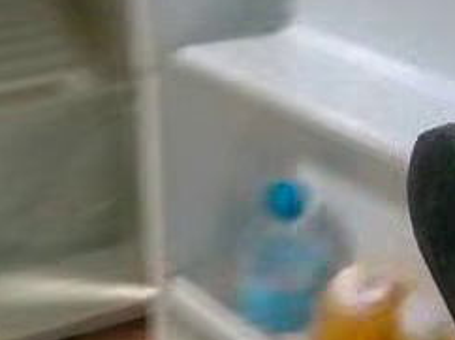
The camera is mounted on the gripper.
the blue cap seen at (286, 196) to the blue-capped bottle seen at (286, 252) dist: 1.8 inches
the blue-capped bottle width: 2.9 inches
